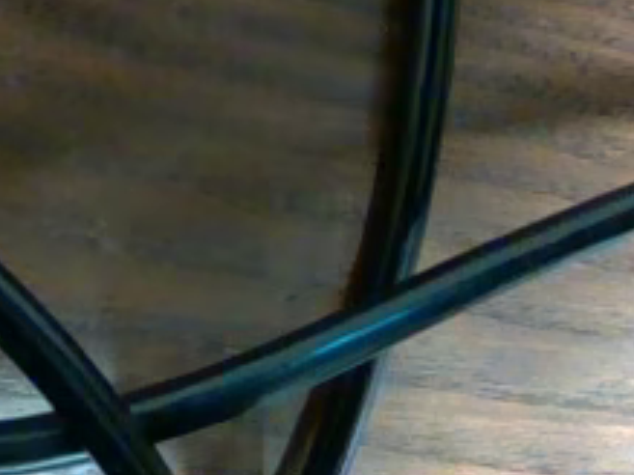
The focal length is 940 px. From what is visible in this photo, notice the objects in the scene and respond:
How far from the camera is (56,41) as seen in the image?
0.253ft

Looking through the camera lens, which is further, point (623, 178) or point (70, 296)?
point (623, 178)

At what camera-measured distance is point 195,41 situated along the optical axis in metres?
0.08

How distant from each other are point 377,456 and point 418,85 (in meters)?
0.04

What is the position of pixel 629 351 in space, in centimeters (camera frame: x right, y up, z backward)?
(3.4, -1.3, -11.6)

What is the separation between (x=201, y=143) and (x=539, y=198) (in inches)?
1.46

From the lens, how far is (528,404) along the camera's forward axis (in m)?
0.11

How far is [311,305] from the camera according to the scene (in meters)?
0.10

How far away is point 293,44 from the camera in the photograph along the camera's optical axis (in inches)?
3.39

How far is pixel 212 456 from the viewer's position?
0.10m

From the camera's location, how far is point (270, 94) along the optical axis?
0.285ft

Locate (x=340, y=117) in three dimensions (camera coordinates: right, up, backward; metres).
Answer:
(0.002, 0.011, -0.091)

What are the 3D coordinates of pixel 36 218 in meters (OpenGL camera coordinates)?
(-0.025, 0.002, -0.082)

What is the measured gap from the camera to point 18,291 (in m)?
0.08

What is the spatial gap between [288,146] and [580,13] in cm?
3.1

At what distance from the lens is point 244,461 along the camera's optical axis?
3.94 inches

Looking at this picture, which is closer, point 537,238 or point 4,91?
point 4,91

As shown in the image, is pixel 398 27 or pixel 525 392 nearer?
pixel 398 27

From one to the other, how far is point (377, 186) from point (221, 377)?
2.4 cm

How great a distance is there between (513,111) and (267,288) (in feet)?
0.10

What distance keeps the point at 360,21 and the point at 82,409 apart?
0.04 meters
